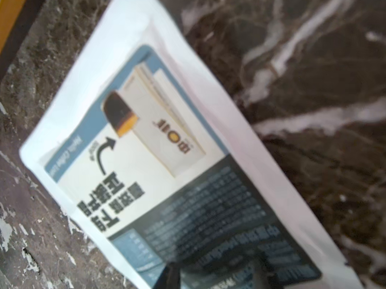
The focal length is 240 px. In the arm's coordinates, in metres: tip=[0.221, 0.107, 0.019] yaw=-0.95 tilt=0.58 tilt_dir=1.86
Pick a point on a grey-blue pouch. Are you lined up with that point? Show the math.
Grey-blue pouch: pixel (155, 160)
Where the gripper would land: (224, 265)
Offset right in the image ≈ -0.027 m
Offset up in the image ≈ 0.040 m
Image right, in the arm's axes = (cos(yaw), sin(yaw)) = (cos(-0.95), sin(-0.95)) = (0.582, -0.813)
Image up, in the arm's axes = (-sin(yaw), cos(yaw)) = (0.813, 0.582)
Move = offset right × image right + offset up × image up = -0.027 × (0.582, -0.813) + 0.040 × (0.813, 0.582) = (0.017, 0.045) m
Target = tip + move = (0.221, 0.107) + (0.017, 0.045) = (0.238, 0.152) m
Distance to move = √(0.017² + 0.045²) = 0.048 m
Lined up (within 0.02 m)? 0.048 ≥ 0.02, so no
